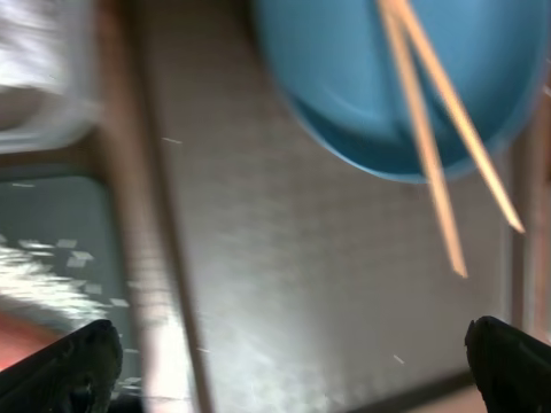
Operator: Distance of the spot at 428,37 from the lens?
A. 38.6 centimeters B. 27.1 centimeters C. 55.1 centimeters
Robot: B
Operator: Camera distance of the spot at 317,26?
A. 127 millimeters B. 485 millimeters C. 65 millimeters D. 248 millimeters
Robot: D
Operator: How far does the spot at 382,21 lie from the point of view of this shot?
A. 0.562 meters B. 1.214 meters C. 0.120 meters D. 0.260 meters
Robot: D
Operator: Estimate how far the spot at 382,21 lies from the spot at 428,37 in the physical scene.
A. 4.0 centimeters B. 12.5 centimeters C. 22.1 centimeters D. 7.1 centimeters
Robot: A
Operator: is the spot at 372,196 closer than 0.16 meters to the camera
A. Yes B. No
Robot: B
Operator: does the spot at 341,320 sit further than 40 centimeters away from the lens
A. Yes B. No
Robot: B
